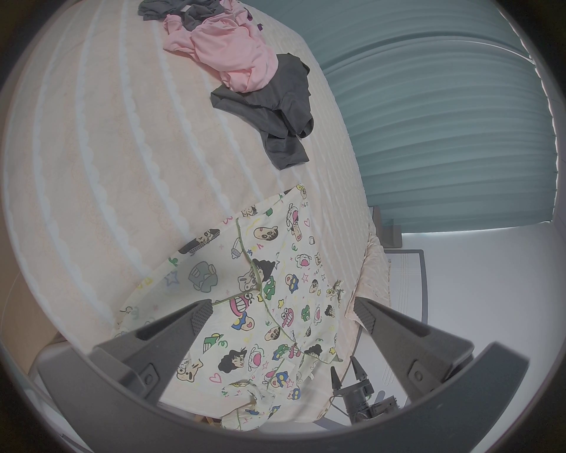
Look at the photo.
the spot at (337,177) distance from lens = 0.642 meters
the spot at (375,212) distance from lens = 1.455 meters
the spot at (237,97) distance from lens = 0.235 meters
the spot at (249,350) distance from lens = 0.247 meters
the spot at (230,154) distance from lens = 0.252 meters
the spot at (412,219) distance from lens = 1.320 meters
